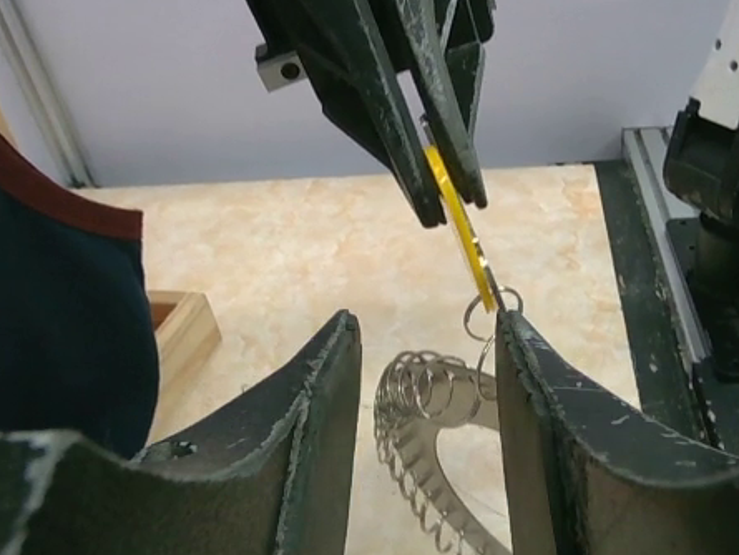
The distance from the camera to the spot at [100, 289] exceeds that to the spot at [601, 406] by 26.1 cm.
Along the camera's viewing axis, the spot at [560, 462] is 7.4 cm out.
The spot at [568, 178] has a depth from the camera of 68.3 cm.
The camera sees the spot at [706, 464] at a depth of 3.8 cm.
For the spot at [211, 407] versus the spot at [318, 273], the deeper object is the spot at [318, 273].
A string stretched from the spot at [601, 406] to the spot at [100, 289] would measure 31.3 cm.
